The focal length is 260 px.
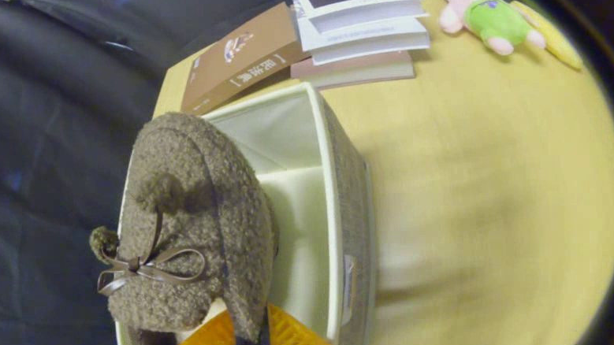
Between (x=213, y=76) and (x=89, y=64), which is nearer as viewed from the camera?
(x=213, y=76)

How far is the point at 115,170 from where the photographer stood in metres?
0.624

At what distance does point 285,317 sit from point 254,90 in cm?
42.9

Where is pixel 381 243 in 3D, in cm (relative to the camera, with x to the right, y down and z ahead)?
(8.6, 8.7, 27.1)

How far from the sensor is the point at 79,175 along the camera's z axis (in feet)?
1.672

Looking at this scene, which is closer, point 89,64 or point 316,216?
point 316,216

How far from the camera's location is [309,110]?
0.610 ft

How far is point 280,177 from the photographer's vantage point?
334 mm

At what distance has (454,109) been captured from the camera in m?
0.293

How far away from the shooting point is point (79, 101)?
0.522m

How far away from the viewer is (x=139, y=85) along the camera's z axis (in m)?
0.707

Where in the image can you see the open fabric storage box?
[333,231]

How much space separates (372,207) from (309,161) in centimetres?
9.4

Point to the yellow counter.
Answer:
[493, 215]

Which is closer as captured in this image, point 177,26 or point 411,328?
point 411,328

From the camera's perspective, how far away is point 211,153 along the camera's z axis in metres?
0.120

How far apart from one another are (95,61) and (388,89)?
0.833m

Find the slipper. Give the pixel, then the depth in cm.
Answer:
(198,222), 10.9 cm

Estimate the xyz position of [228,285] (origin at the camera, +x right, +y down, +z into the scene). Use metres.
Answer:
(-0.034, 0.058, 0.101)

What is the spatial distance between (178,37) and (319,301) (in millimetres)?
921
